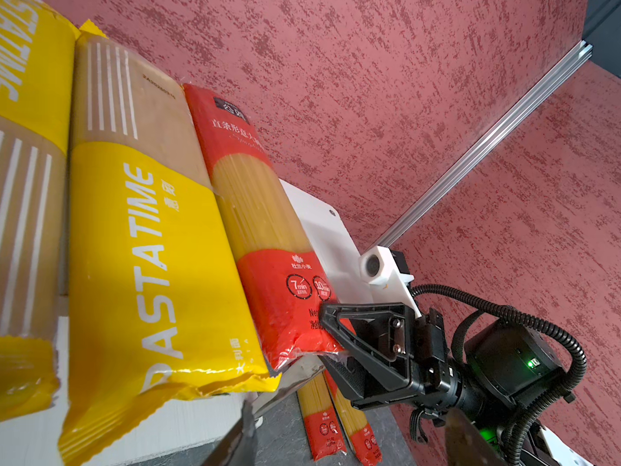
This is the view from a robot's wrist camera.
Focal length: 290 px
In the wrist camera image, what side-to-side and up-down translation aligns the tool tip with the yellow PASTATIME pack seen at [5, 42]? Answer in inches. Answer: Left by 7 in / up by 5 in
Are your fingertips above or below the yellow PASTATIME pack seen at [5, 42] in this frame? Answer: Below
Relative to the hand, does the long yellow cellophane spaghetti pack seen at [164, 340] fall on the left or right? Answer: Left
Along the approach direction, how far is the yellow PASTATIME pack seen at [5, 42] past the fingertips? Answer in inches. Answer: About 5 in
